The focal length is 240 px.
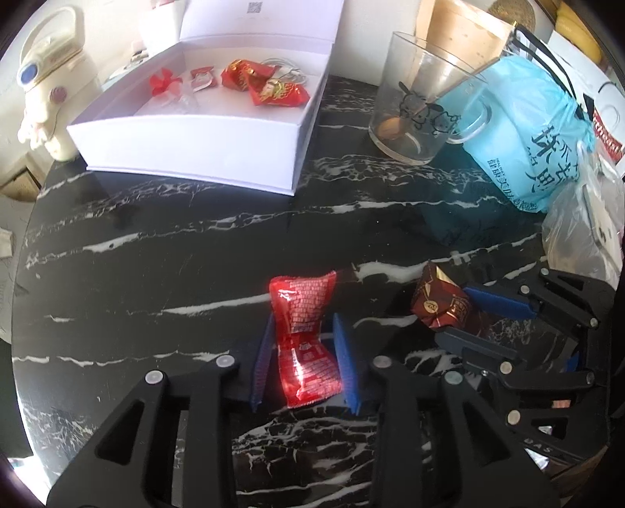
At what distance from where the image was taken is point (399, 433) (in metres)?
0.04

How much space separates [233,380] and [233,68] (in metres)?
0.28

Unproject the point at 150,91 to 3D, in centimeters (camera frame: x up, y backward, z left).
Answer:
(20.4, -20.7, 19.7)

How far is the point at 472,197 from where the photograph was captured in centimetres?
19.9

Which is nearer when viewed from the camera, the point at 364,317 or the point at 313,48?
the point at 364,317

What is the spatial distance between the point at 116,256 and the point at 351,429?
18.8 centimetres

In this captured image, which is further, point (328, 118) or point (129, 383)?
point (328, 118)

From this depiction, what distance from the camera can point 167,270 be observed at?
134 millimetres

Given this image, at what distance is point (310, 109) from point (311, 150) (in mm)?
54

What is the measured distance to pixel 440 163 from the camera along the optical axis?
0.21 meters

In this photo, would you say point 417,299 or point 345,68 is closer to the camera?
point 417,299

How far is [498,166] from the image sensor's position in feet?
0.64

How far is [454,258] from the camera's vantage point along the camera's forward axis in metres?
0.16

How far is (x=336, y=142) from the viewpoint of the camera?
0.665ft

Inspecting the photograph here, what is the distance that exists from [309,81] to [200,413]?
1.089ft

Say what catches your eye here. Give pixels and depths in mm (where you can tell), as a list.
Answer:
- open white box [195,145]: 135 mm
- glass mug [421,106]
- bright red candy packet [305,336]: 113 mm
- chocolate packet [439,301]: 125 mm
- black marble table [156,254]: 137 mm
- cream appliance [47,78]

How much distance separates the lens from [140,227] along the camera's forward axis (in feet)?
0.47

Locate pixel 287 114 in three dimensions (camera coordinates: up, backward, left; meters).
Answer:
(0.135, -0.209, 0.017)
